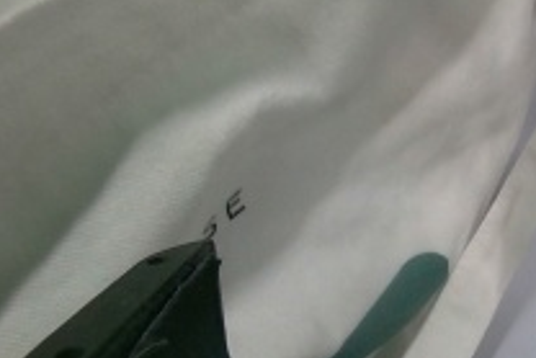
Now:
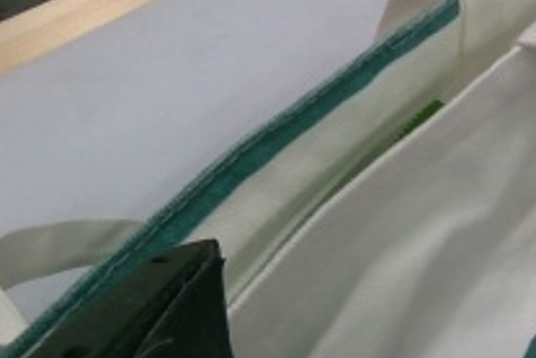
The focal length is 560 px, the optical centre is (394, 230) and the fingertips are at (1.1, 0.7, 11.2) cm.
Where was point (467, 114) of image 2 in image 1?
out of view
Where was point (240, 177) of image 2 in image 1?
out of view
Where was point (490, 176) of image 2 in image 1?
[320, 45]
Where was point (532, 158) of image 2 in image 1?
[381, 38]
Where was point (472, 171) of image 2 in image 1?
[294, 35]
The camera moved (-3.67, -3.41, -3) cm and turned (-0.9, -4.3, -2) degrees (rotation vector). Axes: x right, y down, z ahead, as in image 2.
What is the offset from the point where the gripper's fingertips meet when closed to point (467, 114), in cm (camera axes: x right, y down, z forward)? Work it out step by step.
Same point in image 1: out of view, so can't triangulate
Depth ≈ 14.9 cm
Right of the camera = (x − centre x) × depth ÷ focal length = (467 − 394) × 14.9 ÷ 560 = 1.9 cm
Down from the camera = (y − centre y) × depth ÷ focal length = (114 − 230) × 14.9 ÷ 560 = -3.1 cm
From the fingertips = (right, down, depth) − fingertips = (1.9, -3.1, 14.9) − (1.1, 0.7, 11.2) = (0.8, -3.8, 3.7) cm
Between the fingers? no
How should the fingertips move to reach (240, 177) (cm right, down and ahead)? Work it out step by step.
Same point in image 1: out of view, so can't triangulate
Depth ≈ 13.9 cm
Right of the camera = (x − centre x) × depth ÷ focal length = (240 − 394) × 13.9 ÷ 560 = -3.8 cm
Down from the camera = (y − centre y) × depth ÷ focal length = (177 − 230) × 13.9 ÷ 560 = -1.3 cm
From the fingertips = (right, down, depth) − fingertips = (-3.8, -1.3, 13.9) − (1.1, 0.7, 11.2) = (-4.9, -2.0, 2.7) cm
Between the fingers? no
